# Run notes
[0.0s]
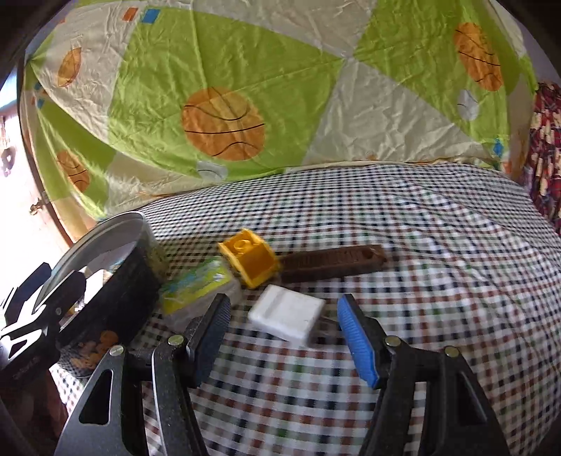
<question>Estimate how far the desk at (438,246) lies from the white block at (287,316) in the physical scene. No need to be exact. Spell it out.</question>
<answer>One hundred seventy-six millimetres.</answer>
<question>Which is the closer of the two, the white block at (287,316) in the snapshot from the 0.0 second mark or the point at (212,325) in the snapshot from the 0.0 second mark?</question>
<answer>The point at (212,325) in the snapshot from the 0.0 second mark.</answer>
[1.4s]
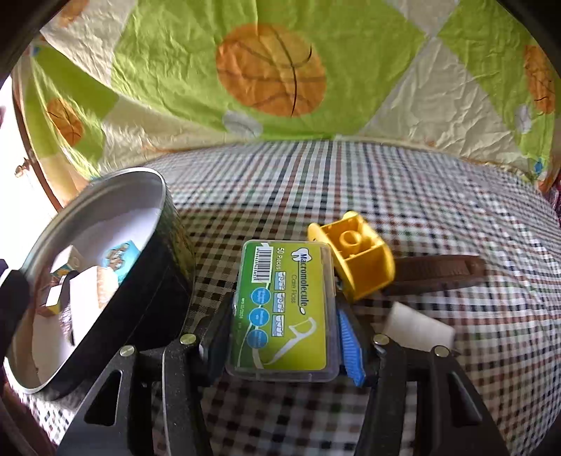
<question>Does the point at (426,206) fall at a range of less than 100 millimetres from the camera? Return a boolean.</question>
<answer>False</answer>
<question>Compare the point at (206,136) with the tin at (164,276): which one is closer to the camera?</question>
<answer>The tin at (164,276).</answer>
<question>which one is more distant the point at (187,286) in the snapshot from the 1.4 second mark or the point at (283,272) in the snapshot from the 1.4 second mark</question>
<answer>The point at (187,286) in the snapshot from the 1.4 second mark.</answer>
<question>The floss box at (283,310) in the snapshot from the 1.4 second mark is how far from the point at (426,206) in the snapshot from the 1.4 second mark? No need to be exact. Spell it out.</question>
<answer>One hundred ninety-five millimetres.</answer>
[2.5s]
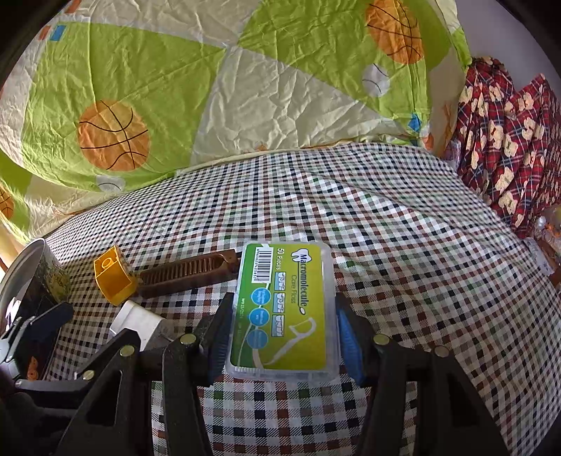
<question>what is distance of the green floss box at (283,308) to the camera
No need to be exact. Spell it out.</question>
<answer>One hundred millimetres.</answer>
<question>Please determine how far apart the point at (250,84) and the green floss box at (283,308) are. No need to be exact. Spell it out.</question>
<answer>Three hundred thirty-four millimetres.</answer>
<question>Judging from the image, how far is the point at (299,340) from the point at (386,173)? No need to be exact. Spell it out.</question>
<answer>Two hundred eighty-six millimetres.</answer>
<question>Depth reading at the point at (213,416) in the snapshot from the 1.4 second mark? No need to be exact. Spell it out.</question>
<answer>Eighty-five millimetres.</answer>
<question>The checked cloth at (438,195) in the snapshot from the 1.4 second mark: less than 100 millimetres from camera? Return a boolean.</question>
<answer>False</answer>
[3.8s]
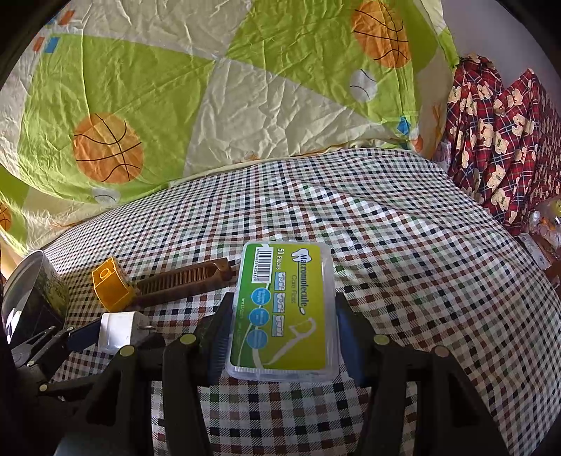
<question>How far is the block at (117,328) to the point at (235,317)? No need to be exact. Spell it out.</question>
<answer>One hundred seventeen millimetres.</answer>
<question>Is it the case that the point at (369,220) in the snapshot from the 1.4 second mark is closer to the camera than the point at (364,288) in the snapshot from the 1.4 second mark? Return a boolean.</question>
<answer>False</answer>
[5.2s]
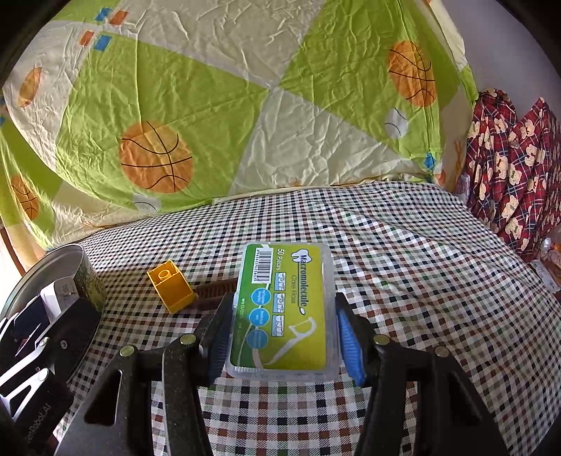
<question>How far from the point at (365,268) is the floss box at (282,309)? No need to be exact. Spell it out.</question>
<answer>One hundred fifty-eight millimetres.</answer>
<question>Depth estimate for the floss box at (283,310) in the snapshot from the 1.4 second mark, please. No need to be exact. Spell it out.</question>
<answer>Ninety-nine millimetres.</answer>
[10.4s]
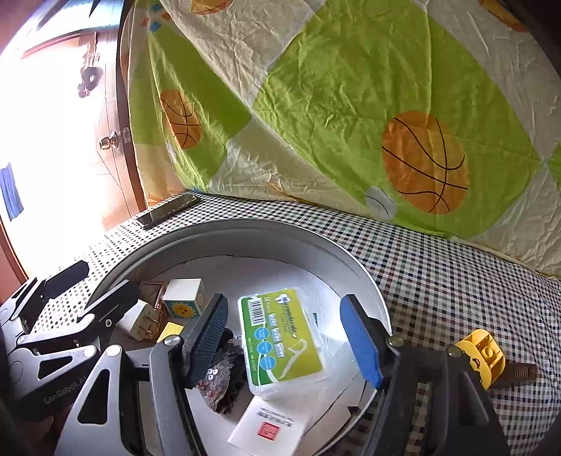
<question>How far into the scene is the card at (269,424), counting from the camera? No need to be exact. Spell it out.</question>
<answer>Ninety-six millimetres.</answer>
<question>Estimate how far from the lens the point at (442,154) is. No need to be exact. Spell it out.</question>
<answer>Two hundred thirty-six millimetres.</answer>
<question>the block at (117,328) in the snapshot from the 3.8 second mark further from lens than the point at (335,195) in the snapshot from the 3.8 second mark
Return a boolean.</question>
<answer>False</answer>
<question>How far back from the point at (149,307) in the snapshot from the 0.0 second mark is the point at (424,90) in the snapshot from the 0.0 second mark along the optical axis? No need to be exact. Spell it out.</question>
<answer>Fifty-five millimetres.</answer>
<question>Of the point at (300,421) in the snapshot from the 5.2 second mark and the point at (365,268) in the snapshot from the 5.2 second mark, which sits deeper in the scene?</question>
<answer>The point at (365,268) in the snapshot from the 5.2 second mark.</answer>
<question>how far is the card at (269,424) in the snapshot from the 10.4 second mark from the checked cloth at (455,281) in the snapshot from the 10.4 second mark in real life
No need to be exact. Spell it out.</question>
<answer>Two hundred ninety-nine millimetres.</answer>
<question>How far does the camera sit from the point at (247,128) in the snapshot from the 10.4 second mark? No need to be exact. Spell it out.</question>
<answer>Three hundred eighty-five millimetres.</answer>
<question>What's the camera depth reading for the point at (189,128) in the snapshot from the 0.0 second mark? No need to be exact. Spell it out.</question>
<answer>Three hundred forty-three millimetres.</answer>
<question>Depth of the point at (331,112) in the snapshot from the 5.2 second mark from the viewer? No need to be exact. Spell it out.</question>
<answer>Three hundred forty-one millimetres.</answer>
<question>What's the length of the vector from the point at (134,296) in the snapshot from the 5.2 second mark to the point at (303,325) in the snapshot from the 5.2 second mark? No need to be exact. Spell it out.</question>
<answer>Two hundred forty-one millimetres.</answer>
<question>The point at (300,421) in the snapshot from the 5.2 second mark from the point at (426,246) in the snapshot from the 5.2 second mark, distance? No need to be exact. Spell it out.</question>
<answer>Two hundred fifty-two millimetres.</answer>
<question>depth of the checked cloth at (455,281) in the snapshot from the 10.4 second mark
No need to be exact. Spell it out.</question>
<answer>Two hundred thirty-five millimetres.</answer>
